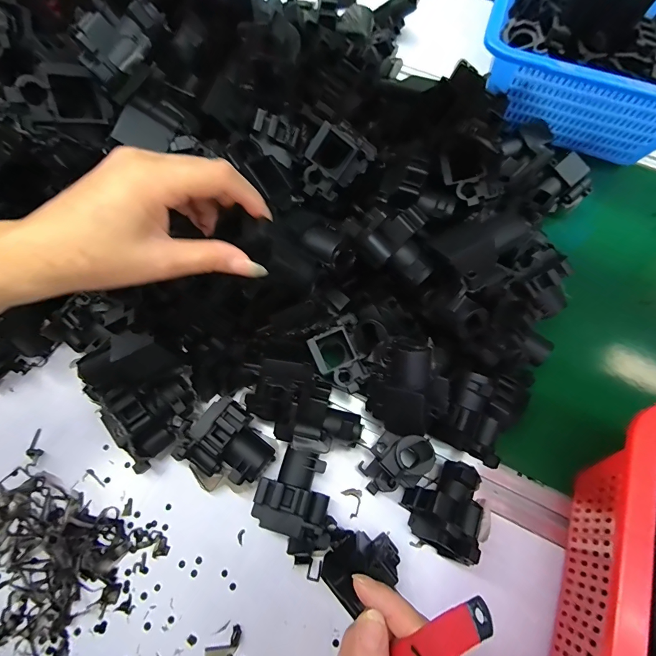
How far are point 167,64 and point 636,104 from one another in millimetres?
525

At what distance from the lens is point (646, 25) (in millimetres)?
473

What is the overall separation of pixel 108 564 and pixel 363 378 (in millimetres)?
260

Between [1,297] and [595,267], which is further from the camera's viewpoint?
[595,267]

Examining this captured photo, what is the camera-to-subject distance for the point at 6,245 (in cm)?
17.4

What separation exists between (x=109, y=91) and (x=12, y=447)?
1.138 feet

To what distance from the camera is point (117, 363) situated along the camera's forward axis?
260 mm

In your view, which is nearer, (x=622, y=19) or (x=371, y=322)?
(x=371, y=322)

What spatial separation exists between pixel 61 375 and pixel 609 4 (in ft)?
2.670

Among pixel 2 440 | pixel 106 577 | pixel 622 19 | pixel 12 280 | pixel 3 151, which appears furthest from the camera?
pixel 622 19

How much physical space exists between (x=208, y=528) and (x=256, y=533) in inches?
1.65

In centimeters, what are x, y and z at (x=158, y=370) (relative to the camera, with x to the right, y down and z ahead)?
(-14.6, 3.7, 29.8)

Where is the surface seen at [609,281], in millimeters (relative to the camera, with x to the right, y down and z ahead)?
(440, -74, 541)

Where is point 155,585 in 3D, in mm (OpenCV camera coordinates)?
(-141, 210, 282)

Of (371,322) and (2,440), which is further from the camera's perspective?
(2,440)

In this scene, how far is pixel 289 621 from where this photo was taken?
0.915ft

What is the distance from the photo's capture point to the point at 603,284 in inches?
21.48

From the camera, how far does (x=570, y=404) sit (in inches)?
21.32

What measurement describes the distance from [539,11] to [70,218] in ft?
2.203

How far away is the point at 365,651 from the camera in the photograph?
0.544 feet

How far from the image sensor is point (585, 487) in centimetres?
29.8

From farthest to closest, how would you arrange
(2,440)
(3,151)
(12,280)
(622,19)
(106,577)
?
(622,19)
(2,440)
(106,577)
(3,151)
(12,280)

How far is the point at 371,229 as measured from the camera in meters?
0.259
